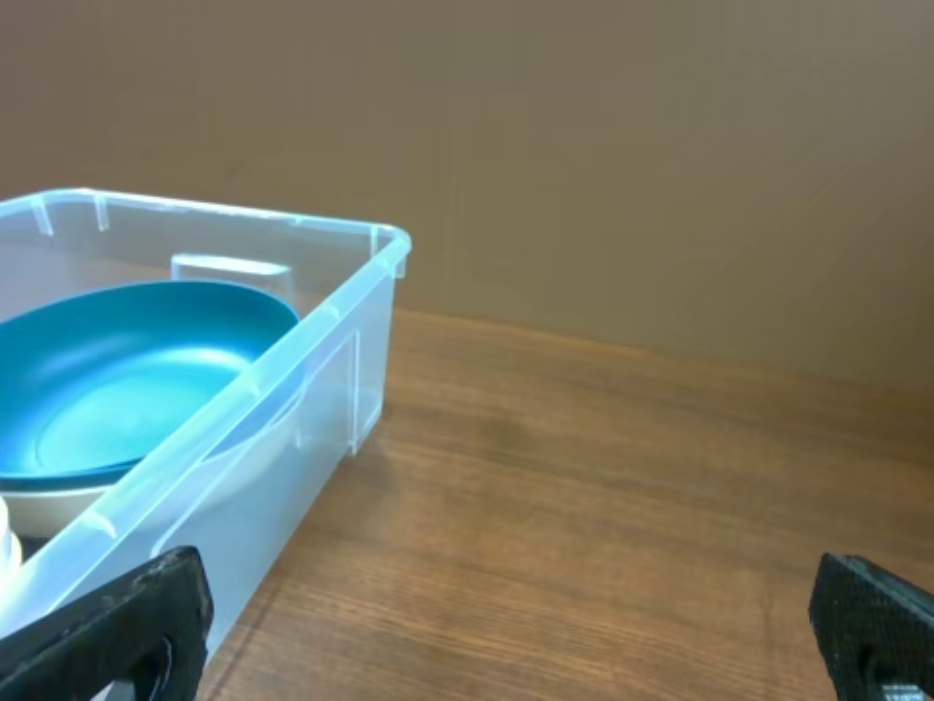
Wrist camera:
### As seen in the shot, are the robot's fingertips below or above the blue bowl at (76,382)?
below

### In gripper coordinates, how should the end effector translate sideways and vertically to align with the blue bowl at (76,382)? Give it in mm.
left 292, then down 116

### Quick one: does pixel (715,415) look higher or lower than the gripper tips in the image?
higher

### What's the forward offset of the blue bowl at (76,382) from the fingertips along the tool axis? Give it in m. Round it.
0.28

